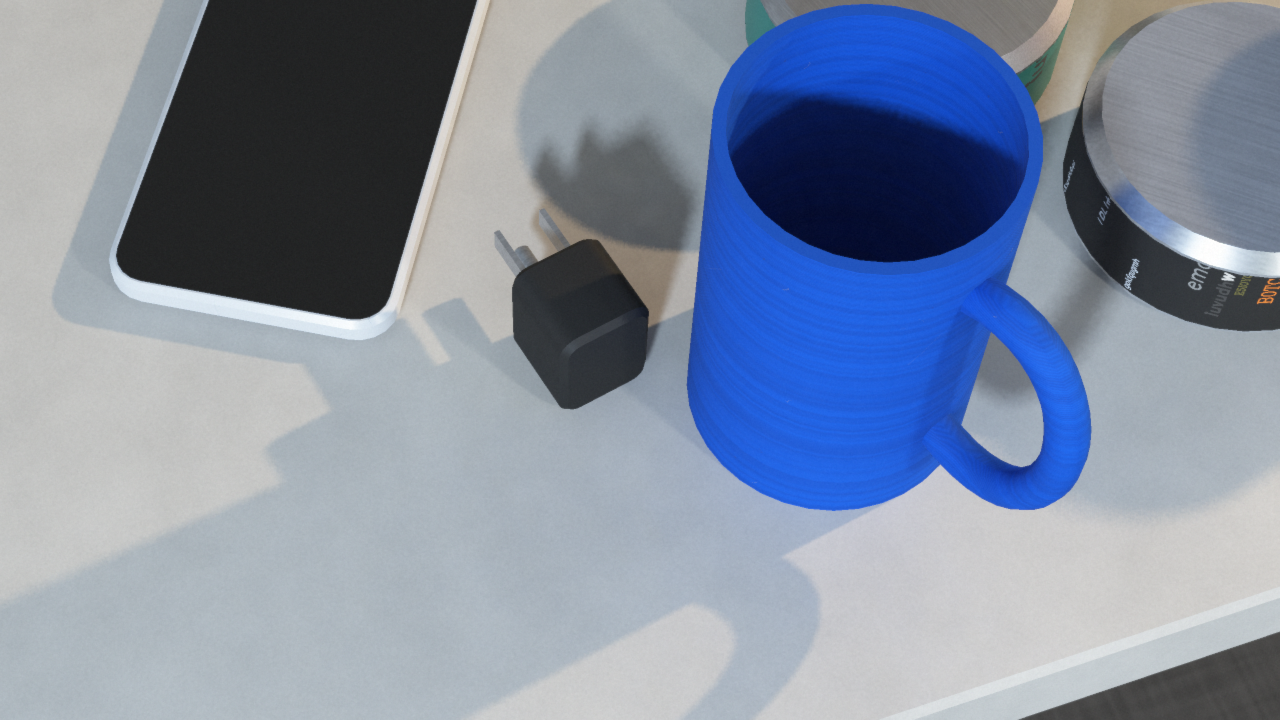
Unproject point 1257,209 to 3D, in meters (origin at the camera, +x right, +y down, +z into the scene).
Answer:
(0.150, -0.037, 0.557)

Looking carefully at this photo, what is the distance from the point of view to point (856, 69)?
1.671 feet

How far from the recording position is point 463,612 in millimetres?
535

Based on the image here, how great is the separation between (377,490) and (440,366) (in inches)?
1.47

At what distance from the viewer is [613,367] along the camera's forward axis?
1.819ft

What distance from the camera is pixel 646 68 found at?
0.616 meters

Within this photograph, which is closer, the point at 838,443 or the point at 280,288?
the point at 838,443

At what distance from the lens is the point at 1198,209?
0.556m

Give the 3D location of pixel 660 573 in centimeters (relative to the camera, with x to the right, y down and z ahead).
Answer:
(0.5, 5.1, 54.1)

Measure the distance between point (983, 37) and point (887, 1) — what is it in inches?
1.04

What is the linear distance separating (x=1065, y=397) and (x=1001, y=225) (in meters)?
0.039

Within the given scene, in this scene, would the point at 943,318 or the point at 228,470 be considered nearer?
the point at 943,318

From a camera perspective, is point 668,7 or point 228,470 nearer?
point 228,470

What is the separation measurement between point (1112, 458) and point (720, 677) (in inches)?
4.47

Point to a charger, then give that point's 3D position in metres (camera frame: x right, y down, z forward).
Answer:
(575, 317), at (-0.015, -0.010, 0.538)

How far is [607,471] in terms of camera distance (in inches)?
21.83

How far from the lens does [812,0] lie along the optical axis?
58.5 centimetres

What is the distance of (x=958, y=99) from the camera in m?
0.505
